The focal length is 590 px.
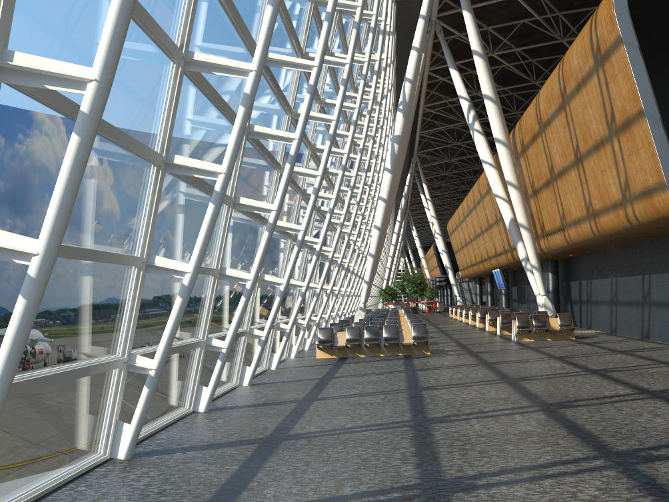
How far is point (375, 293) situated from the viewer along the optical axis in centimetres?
5991

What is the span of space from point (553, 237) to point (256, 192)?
1430 centimetres

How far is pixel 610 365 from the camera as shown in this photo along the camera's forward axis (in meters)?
12.3

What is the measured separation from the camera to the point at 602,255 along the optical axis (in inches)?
862

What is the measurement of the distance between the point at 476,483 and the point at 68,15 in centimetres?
499

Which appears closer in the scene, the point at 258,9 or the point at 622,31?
the point at 258,9

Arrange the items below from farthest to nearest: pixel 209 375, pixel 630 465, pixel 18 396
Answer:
pixel 209 375 > pixel 630 465 > pixel 18 396

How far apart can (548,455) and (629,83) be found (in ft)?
33.2

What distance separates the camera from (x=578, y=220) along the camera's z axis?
60.6 feet

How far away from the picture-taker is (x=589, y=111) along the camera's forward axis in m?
15.5

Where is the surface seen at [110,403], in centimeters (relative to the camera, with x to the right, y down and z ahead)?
(-247, 167, 635)

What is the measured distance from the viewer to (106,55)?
12.3 feet

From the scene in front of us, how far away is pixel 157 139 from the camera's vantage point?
21.2 ft

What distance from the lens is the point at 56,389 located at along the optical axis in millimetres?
5246

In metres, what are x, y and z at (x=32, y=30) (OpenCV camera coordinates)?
(-2.09, -1.52, 4.27)

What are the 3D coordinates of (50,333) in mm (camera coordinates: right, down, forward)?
(-2445, 712, 5020)

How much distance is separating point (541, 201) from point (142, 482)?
1937cm

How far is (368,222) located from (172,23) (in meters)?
21.9

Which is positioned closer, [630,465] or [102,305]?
[630,465]

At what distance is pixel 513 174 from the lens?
23.1m

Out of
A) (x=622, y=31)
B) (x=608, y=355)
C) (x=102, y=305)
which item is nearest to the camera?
(x=102, y=305)

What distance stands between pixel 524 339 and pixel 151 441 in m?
14.9

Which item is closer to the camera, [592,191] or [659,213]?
[659,213]
